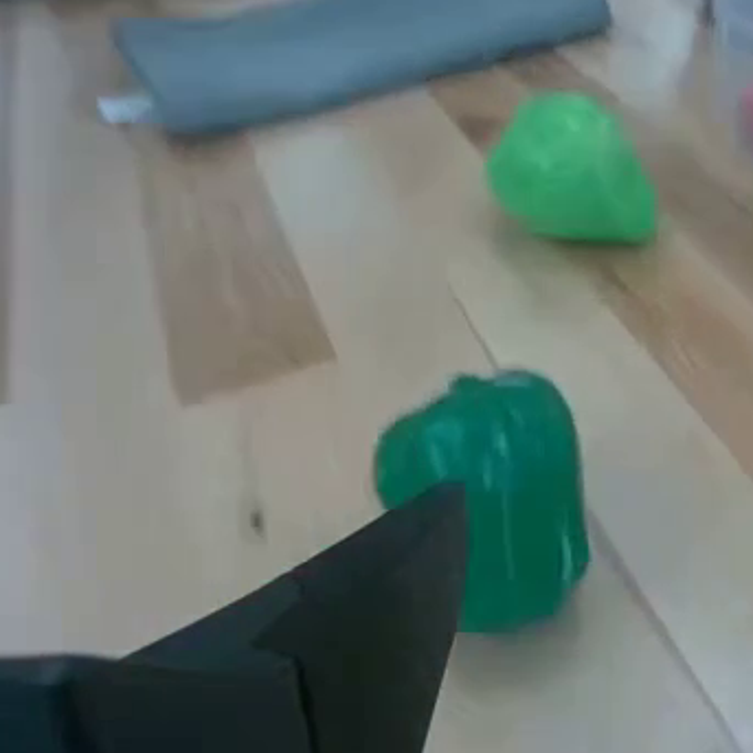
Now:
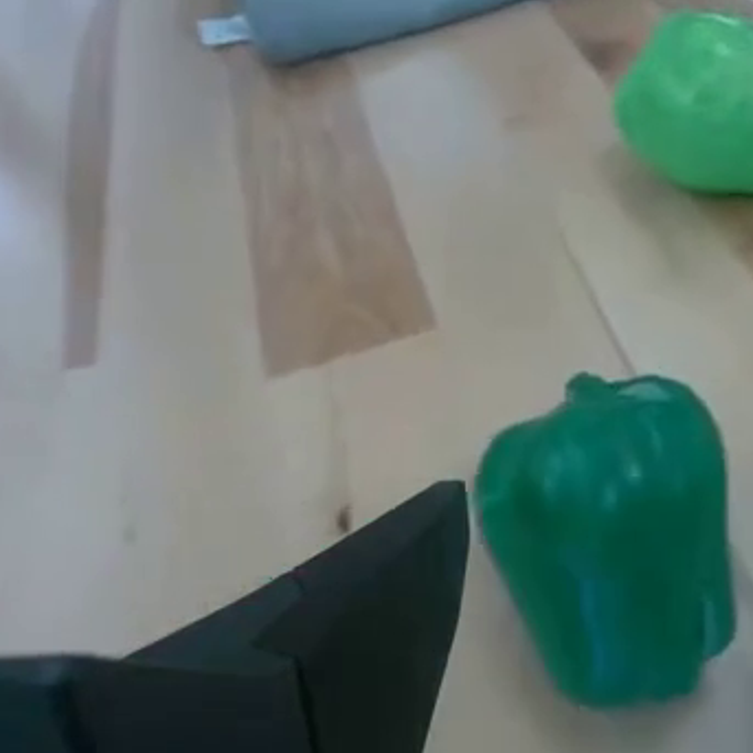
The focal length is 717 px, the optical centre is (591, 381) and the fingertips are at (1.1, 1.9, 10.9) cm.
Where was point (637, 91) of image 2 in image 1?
[505, 159]
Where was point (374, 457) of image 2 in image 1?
[281, 468]
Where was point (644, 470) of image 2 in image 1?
[509, 438]
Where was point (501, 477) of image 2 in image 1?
[396, 452]
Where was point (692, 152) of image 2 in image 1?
[552, 208]
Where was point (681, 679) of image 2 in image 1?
[548, 603]
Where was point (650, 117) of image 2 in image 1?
[516, 180]
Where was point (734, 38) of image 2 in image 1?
[582, 116]
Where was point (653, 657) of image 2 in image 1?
[524, 588]
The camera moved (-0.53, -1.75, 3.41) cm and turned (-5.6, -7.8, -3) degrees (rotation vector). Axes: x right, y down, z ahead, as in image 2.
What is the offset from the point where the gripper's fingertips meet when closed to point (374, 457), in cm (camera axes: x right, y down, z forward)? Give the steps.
Same point in image 1: (281, 468)
Lens distortion: small
Without the rotation = (281, 468) rotated by (5.6, 7.8, 3) degrees = (390, 382)
Shift in y = 382 - 457 = -75 px
Pixels from centre = 382 - 381 = 1 px
Depth = (focal length * move down - pixels from centre * move ahead) / shift = (717 * (-1.75) - 1 * 3.41) / (-75) = (-1254.75 - 3.41) / (-75) = -1258.16 / (-75) = 16.8 cm
Right of the camera = (x - centre x) * depth / focal length = (374 - 591) * 16.8 / 717 = -5.1 cm
Down from the camera = (y - centre y) * depth / focal length = (457 - 381) * 16.8 / 717 = 1.8 cm
Offset = (right, down, depth) - fingertips = (-5.1, 1.8, 16.8) - (1.1, 1.9, 10.9) = (-6.2, -0.1, 5.9) cm
If I closed now, would that point be between the fingertips? no
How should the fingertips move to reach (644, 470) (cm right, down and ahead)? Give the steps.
Same point in image 1: (509, 438)
Lens distortion: small
Without the rotation = (509, 438) rotated by (5.6, 7.8, 3) degrees = (606, 366)
Shift in y = 366 - 470 = -104 px
Pixels from centre = 366 - 381 = -15 px
Depth = (focal length * move down - pixels from centre * move ahead) / shift = (717 * (-1.75) - (-15) * 3.41) / (-104) = (-1254.75 - (-51.15)) / (-104) = -1203.6 / (-104) = 11.6 cm
Right of the camera = (x - centre x) * depth / focal length = (644 - 591) * 11.6 / 717 = 0.9 cm
Down from the camera = (y - centre y) * depth / focal length = (470 - 381) * 11.6 / 717 = 1.4 cm
Offset = (right, down, depth) - fingertips = (0.9, 1.4, 11.6) - (1.1, 1.9, 10.9) = (-0.2, -0.5, 0.7) cm
If I closed now, would that point be between the fingertips? maybe
